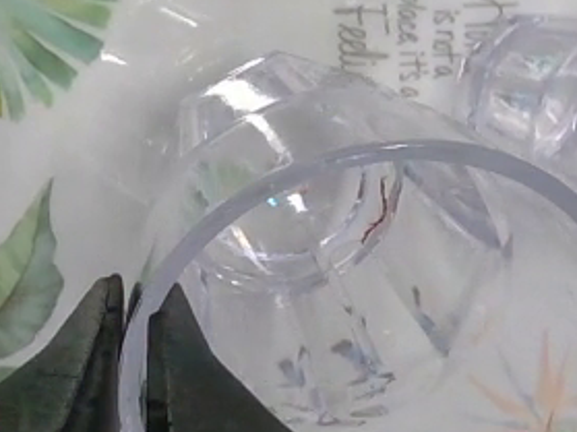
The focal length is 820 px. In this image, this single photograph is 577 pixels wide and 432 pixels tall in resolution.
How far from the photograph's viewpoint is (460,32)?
24.3 cm

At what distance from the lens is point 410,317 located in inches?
9.61

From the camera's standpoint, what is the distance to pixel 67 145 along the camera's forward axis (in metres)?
0.211

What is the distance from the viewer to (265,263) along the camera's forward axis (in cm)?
23.1

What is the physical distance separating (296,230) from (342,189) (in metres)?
0.017

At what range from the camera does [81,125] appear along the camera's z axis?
21.0cm

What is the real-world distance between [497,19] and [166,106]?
0.102m

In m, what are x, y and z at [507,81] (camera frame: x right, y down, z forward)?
(0.065, -0.041, 0.256)

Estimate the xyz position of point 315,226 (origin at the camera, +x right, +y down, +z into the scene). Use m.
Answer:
(0.007, 0.003, 0.230)

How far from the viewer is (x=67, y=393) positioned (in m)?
0.088

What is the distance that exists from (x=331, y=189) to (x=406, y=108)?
0.034 m

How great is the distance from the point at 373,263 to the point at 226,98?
6.3 centimetres

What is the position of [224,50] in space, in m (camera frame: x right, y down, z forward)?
(-0.017, -0.044, 0.218)

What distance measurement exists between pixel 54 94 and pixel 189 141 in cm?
3.9

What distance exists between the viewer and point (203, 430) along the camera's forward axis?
7.9 centimetres

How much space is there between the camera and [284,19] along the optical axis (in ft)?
0.724

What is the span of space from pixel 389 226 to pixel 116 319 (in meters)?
0.128

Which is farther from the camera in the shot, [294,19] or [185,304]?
[294,19]

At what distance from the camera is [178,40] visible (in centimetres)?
21.2
